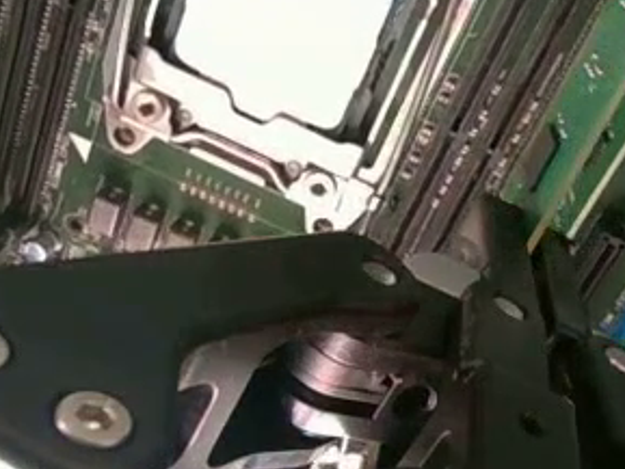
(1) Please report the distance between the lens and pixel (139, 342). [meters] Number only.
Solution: 0.087
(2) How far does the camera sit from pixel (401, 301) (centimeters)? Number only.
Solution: 11.6
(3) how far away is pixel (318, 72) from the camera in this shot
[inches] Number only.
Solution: 8.2
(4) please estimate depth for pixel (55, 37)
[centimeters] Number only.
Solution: 22.2
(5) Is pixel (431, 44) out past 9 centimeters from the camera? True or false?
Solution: True
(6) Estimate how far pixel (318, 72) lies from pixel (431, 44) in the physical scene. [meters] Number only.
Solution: 0.027
